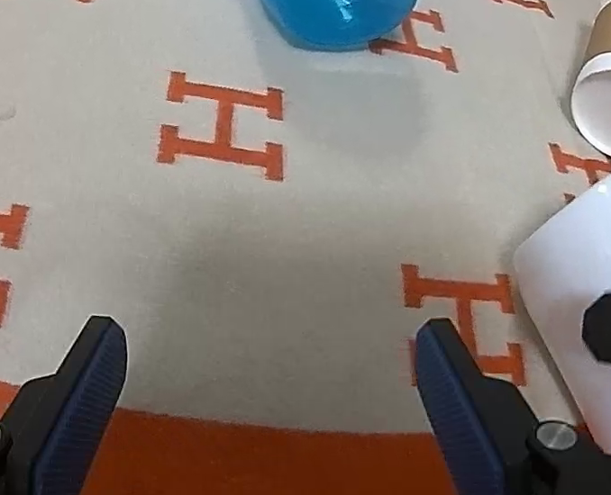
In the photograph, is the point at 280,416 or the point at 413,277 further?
the point at 413,277

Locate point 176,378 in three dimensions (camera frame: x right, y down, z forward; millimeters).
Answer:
(-37, 39, 157)

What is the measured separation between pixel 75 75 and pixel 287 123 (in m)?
0.086

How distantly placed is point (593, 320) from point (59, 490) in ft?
0.422

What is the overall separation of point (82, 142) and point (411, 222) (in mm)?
123

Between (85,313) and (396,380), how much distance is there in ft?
0.326

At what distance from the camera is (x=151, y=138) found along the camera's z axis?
191 mm

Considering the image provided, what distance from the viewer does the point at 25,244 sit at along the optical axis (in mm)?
162

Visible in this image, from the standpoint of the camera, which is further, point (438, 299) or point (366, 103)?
point (366, 103)

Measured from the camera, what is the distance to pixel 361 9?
211 mm

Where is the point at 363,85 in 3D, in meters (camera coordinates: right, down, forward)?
(0.025, -0.068, 0.228)

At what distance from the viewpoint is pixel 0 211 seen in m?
0.164

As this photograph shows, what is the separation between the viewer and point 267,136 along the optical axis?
0.667ft

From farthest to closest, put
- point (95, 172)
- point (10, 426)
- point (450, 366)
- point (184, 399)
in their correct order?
1. point (95, 172)
2. point (184, 399)
3. point (450, 366)
4. point (10, 426)

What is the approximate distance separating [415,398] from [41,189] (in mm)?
141

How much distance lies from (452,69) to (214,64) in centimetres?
11.4

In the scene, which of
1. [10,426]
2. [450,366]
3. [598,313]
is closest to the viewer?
[10,426]

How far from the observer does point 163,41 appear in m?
0.212

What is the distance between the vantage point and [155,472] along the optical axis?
143 millimetres

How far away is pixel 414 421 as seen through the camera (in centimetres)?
16.9

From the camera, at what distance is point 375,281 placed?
7.40 inches

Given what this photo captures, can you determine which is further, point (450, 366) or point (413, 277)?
point (413, 277)

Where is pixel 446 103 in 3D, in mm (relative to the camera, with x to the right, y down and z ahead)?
(63, -63, 235)
